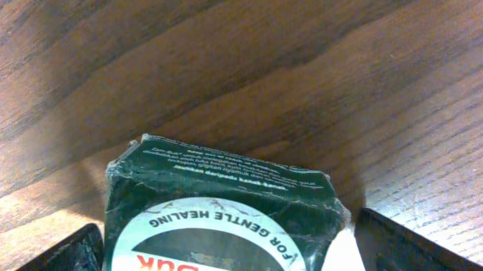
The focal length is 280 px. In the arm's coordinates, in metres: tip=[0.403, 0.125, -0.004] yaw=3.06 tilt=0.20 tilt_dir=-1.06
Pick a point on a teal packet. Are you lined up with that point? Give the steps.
Teal packet: at (225, 220)
Spot straight below the gripper: (220, 242)
Error right in the image ≈ 0.003 m
Error up in the image ≈ 0.020 m
Image right, in the arm's axes = (cos(yaw), sin(yaw)) = (cos(3.06), sin(3.06)) = (-0.997, 0.082)
Image up, in the arm's axes = (-sin(yaw), cos(yaw)) = (-0.082, -0.997)
Move = error right · image right + error up · image up = 0.003 · (-0.997, 0.082) + 0.020 · (-0.082, -0.997) = (-0.005, -0.020) m
Goal = tip + move = (0.403, 0.125) + (-0.005, -0.020) = (0.398, 0.105) m
Length of the move = √((-0.005)² + (-0.020)²) = 0.021 m
Lined up (within 0.02 m)? 0.021 ≥ 0.02, so no
